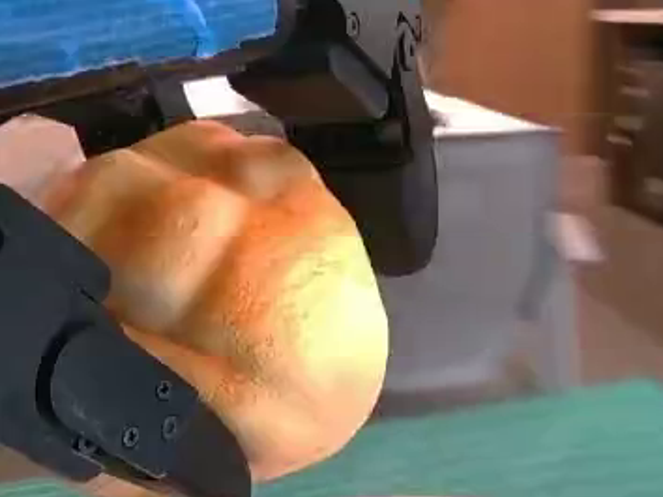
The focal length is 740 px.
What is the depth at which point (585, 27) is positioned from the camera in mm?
3854

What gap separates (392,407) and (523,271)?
273 mm

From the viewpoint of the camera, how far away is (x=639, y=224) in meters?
3.20

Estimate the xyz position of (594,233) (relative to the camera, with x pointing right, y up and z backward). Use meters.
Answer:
(1.072, 0.068, -3.122)

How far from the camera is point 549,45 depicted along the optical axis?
13.154 ft

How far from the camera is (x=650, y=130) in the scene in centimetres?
304.1

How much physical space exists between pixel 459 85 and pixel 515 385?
347.8 centimetres

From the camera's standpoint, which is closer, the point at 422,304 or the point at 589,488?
the point at 589,488

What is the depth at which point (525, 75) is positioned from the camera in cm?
413.2

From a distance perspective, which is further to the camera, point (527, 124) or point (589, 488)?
point (527, 124)

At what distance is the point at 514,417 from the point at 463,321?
55.3cm

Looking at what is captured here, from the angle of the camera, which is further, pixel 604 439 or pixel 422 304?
pixel 422 304

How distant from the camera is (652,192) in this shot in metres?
3.08

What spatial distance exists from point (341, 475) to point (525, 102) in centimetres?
401.0

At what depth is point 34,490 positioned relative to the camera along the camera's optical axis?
1.369 ft

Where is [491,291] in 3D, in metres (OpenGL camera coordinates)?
(0.211, -0.055, -1.014)

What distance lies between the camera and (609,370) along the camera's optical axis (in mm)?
2040

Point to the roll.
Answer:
(231, 291)
